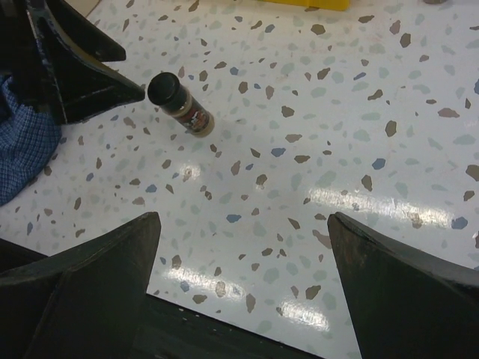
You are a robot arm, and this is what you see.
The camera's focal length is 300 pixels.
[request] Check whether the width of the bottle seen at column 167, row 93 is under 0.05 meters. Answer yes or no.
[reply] Yes.
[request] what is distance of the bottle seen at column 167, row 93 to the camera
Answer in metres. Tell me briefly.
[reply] Roughly 0.323 meters from the viewpoint.
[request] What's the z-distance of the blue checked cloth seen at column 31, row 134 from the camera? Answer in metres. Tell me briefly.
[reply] 0.456 meters.
